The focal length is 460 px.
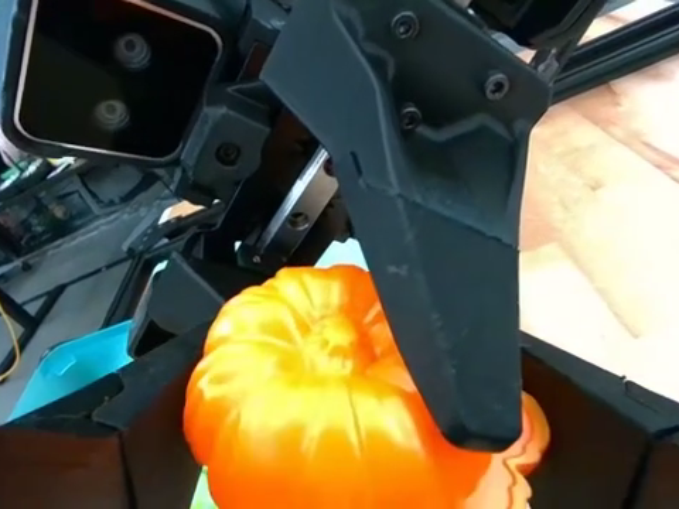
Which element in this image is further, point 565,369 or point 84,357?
point 84,357

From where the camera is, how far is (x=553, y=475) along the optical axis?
78 mm

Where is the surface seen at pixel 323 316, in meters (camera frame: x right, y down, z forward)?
(-0.003, 0.011, 0.084)

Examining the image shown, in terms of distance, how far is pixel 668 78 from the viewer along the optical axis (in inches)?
17.61

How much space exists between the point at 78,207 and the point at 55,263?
471 millimetres

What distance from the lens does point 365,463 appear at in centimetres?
6.2

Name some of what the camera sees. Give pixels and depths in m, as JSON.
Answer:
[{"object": "glossy orange ribbed pumpkin", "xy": [310, 390], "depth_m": 0.068}]

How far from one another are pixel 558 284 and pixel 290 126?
0.254 m

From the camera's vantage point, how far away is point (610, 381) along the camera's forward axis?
0.249 ft

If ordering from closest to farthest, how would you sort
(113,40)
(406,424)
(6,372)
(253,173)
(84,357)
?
(406,424)
(113,40)
(253,173)
(84,357)
(6,372)

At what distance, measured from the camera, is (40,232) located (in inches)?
134.57

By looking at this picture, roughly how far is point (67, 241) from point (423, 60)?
157.99 inches

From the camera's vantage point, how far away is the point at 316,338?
0.079 m

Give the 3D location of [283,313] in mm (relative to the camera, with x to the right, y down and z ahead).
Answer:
(-10, 11, 82)

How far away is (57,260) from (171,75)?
147.94 inches

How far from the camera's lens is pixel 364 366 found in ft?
0.242

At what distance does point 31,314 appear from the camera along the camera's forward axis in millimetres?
2678

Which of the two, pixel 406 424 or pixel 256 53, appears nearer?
pixel 406 424
